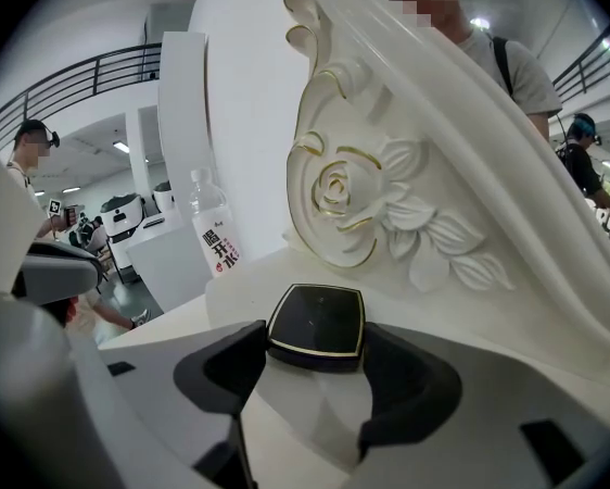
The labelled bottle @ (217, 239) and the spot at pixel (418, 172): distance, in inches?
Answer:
Somewhere around 10.1 in.
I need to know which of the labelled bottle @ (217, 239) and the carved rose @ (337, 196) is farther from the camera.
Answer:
That would be the labelled bottle.
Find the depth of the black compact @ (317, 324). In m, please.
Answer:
It's roughly 0.099 m from the lens.
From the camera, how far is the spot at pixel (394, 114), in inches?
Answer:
About 3.1 in from the camera.
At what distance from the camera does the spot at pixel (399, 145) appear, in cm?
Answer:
The spot at pixel (399, 145) sits about 8.6 cm away.
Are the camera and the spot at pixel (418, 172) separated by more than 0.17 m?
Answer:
Nope
